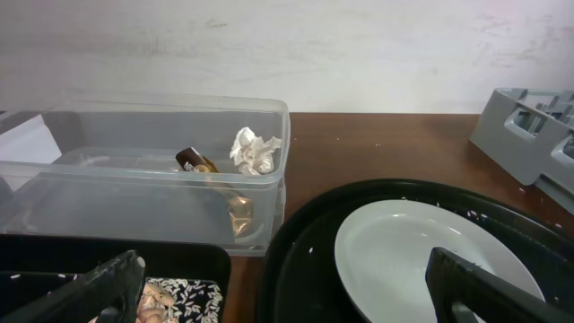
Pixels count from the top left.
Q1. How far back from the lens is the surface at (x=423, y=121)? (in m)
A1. 0.634 m

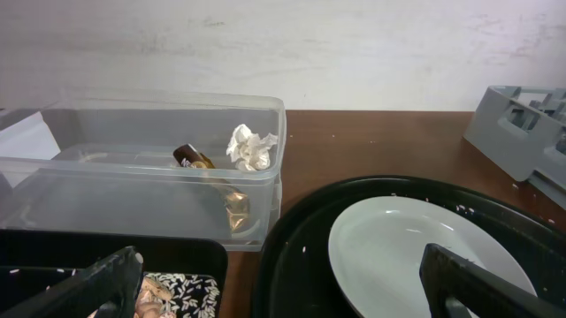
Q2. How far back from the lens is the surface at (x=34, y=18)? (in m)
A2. 0.494 m

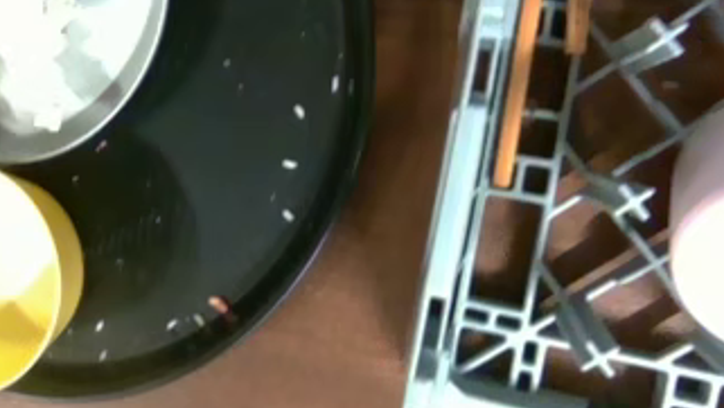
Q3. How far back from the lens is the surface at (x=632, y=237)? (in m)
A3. 0.333 m

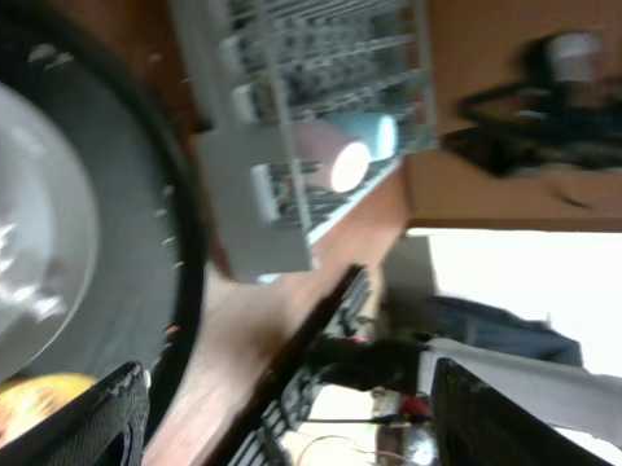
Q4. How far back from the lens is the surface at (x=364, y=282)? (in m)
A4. 0.724 m

